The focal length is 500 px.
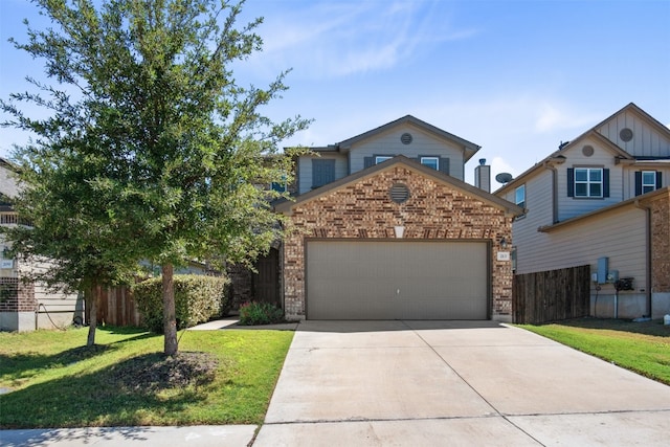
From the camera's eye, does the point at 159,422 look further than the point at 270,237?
No

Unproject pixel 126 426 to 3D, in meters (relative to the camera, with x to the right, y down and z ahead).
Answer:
(-2.46, 2.39, 5.89)

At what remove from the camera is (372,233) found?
13016mm

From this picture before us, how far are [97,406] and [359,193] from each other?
8.19 m

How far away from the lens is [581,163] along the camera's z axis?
64.2ft

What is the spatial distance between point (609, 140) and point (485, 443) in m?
18.1

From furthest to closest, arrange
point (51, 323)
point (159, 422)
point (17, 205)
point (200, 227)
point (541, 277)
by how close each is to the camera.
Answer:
point (541, 277) → point (51, 323) → point (17, 205) → point (200, 227) → point (159, 422)

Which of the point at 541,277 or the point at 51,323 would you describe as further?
the point at 541,277

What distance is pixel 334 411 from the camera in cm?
629

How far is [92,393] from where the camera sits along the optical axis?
6918mm

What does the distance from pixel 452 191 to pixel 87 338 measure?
9789mm

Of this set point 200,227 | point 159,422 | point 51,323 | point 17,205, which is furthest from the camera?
point 51,323

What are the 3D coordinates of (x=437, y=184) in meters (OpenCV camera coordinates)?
(2.68, -1.02, 13.14)

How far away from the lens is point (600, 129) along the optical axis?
2080cm

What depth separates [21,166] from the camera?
8883 mm

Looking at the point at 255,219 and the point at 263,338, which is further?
the point at 263,338

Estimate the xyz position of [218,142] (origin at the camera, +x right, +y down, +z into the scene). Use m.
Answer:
(-1.74, -1.20, 7.48)

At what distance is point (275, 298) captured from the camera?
1681 centimetres

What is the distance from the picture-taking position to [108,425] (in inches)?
232

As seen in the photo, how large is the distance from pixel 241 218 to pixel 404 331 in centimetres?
563

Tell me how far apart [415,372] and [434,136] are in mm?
12113

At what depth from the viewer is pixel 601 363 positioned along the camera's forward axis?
8625 millimetres

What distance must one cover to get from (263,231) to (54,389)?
3.74 metres
